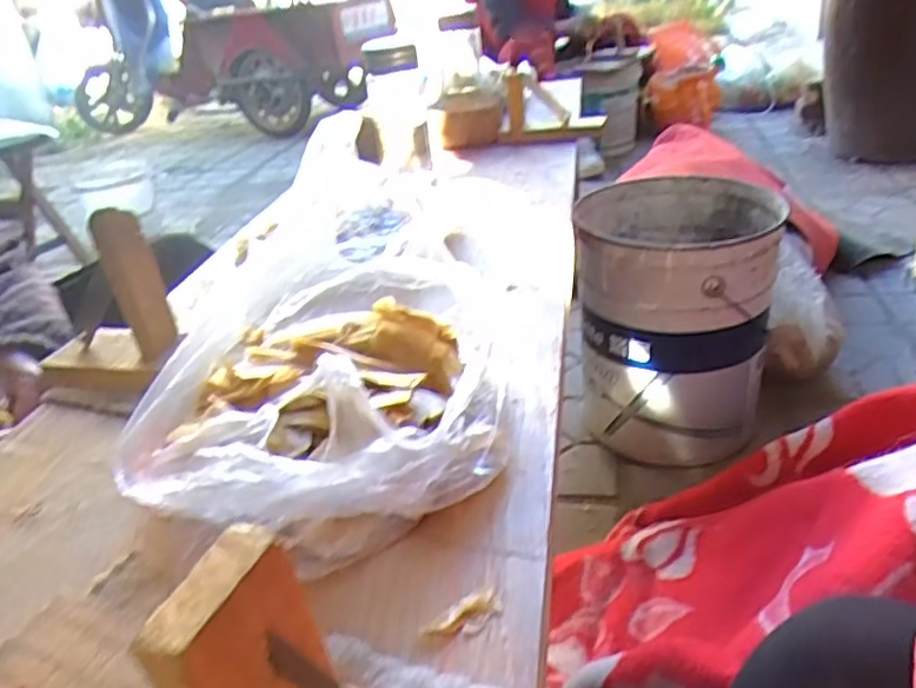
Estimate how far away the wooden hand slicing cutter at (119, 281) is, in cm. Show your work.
Edges: (131, 212), (73, 389)
Physical span parallel to the image plane ≈ 13.9 cm
Span in pixels = √((131 − 73)² + (389 − 212)²) = 186 px
Focal length ≈ 690 px
Depth = focal length × physical span ÷ span in pixels = 690 × 13.9 ÷ 186 = 51.6 cm
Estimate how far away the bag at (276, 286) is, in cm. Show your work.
Edges: (308, 150), (308, 581)
Physical span parallel to the image plane ≈ 26.1 cm
Span in pixels = 581 − 150 = 431 px
Depth = focal length × physical span ÷ span in pixels = 690 × 26.1 ÷ 431 = 41.8 cm
